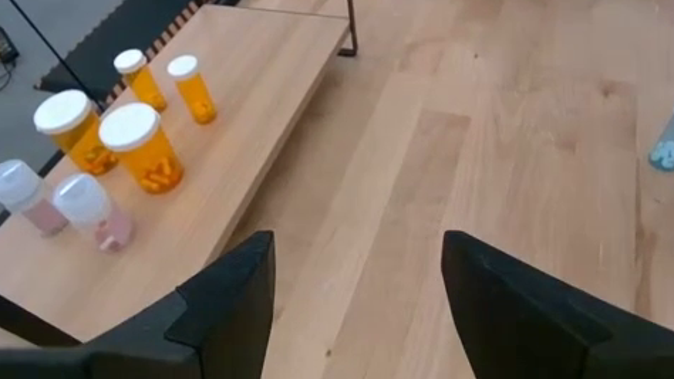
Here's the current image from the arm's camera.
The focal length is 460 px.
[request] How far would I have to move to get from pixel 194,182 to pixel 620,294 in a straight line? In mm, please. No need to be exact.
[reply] 332mm
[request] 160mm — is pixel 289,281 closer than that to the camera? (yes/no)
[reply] no
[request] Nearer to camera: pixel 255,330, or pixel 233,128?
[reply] pixel 255,330
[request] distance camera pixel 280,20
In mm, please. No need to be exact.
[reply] 507mm
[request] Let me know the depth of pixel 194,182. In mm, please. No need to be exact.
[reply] 382mm
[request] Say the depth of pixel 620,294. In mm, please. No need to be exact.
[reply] 331mm
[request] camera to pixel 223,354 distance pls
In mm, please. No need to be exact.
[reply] 67mm
